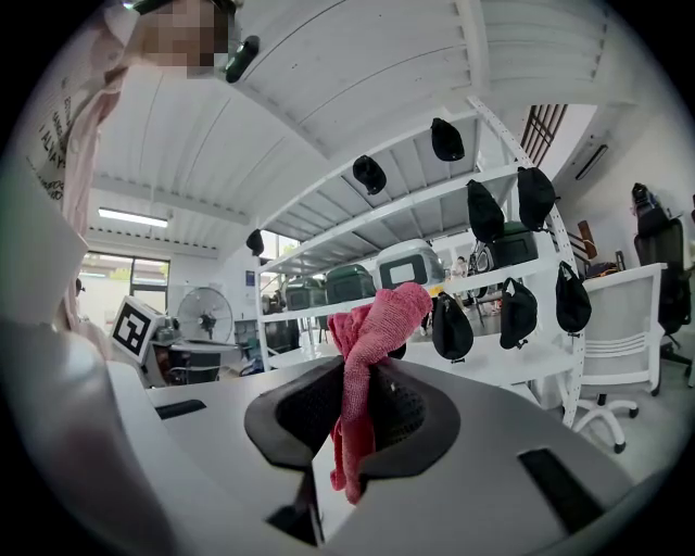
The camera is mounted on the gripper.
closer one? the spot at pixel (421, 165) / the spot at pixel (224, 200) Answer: spot at pixel (421, 165)
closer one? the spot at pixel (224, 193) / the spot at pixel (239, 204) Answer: spot at pixel (224, 193)
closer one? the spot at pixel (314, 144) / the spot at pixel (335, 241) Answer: spot at pixel (335, 241)
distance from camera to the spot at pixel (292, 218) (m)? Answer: 1.40
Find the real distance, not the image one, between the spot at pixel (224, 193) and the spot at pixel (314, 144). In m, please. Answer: 1.65
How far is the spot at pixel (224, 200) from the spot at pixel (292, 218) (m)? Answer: 1.87
